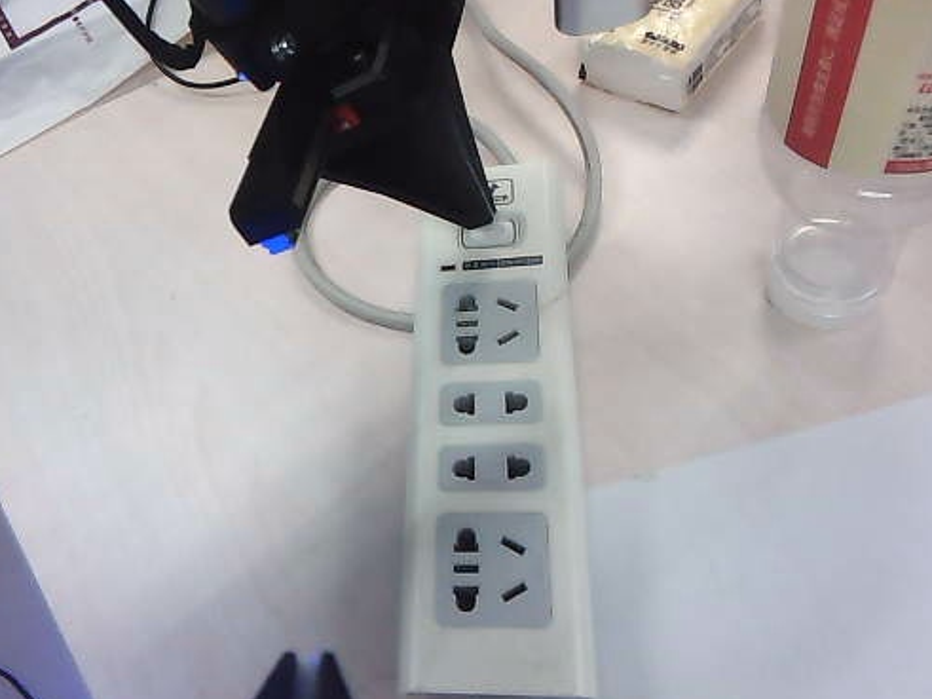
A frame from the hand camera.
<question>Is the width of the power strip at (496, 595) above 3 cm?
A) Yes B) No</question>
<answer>A</answer>
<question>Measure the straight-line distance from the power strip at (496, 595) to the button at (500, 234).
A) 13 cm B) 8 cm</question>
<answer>A</answer>
